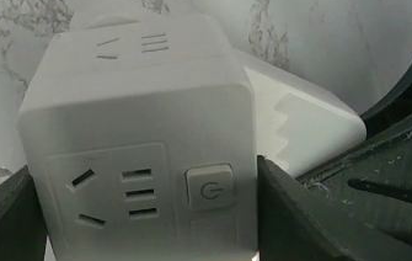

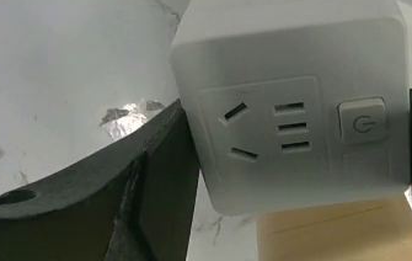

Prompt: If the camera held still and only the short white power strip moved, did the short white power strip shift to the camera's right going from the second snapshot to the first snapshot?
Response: no

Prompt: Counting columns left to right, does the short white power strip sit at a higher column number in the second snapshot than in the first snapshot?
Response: yes

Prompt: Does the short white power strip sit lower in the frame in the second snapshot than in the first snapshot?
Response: no

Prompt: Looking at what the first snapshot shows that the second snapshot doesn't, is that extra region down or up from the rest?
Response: up

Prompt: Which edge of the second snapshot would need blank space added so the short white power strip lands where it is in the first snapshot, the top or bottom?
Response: top

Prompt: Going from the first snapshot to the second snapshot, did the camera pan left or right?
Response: left

